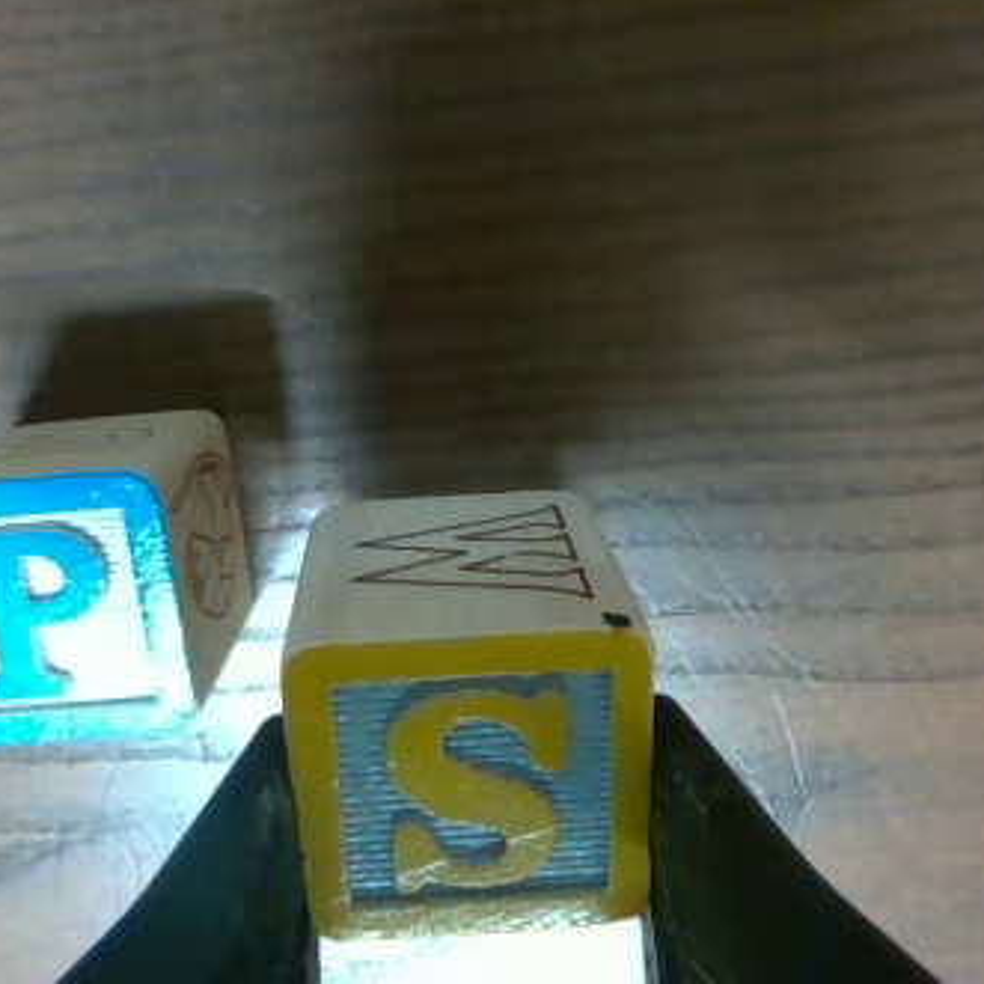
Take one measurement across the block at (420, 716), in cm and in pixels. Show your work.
Real span ~ 3.0 cm
Opposite edges: (288, 725), (650, 702)
Span in pixels = sqrt((650 - 288)**2 + (725 - 702)**2) = 363 px
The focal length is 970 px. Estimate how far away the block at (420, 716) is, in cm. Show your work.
Depth = focal length * real span / span in pixels = 970 * 3.0 / 363 = 8.0 cm
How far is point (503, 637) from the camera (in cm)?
7.9
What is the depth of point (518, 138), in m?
0.118
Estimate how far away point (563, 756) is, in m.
0.081
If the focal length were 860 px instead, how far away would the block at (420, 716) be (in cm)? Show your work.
Depth = focal length * real span / span in pixels = 860 * 3.0 / 363 = 7.1 cm
